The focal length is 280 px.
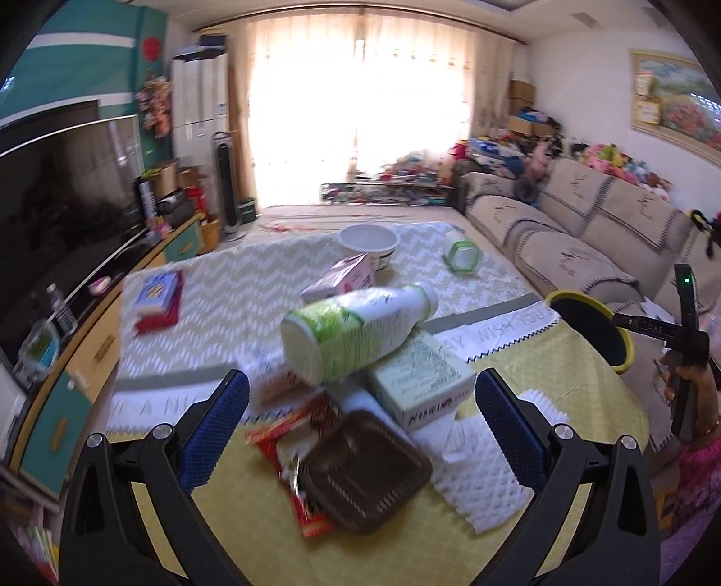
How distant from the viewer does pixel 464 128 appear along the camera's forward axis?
2.433 m

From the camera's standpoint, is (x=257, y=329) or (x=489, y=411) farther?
(x=257, y=329)

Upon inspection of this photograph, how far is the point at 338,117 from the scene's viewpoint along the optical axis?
2324 millimetres

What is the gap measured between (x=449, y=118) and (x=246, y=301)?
9.728ft

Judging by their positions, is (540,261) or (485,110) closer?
(540,261)

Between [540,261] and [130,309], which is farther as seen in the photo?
[540,261]

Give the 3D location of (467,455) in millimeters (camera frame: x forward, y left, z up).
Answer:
(184, -88, -127)

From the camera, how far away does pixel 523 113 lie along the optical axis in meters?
1.966

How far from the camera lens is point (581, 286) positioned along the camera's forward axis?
985 millimetres

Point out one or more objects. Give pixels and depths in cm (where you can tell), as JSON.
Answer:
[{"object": "red wrapper", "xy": [280, 443], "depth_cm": 18.9}, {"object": "table", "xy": [601, 398]}, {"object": "pale green carton", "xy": [418, 383], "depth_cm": 21.1}]

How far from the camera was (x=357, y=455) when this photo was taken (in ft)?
0.565

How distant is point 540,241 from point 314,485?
5.416 feet

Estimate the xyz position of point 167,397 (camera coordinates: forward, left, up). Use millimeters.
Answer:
(226, 198, -104)

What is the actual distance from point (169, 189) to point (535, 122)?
10.300ft

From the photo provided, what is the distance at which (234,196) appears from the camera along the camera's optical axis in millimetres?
2173

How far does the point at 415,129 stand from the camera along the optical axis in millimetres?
2433

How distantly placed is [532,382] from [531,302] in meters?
0.171

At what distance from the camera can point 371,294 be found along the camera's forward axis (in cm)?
22.7
